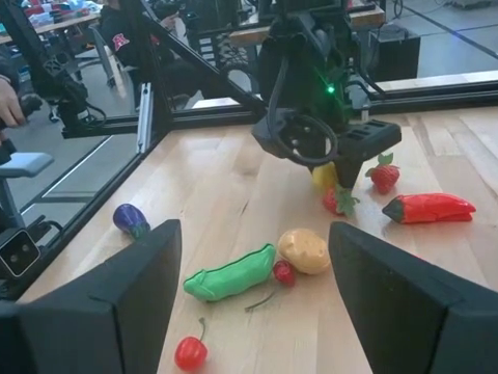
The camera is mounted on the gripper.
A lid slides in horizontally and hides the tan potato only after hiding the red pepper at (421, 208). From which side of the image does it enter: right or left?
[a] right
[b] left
[a]
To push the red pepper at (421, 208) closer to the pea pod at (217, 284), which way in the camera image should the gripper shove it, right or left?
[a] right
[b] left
[b]
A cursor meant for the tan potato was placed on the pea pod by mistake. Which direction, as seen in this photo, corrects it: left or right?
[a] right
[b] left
[a]
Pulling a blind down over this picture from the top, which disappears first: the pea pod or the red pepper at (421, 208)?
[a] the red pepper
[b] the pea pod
[a]
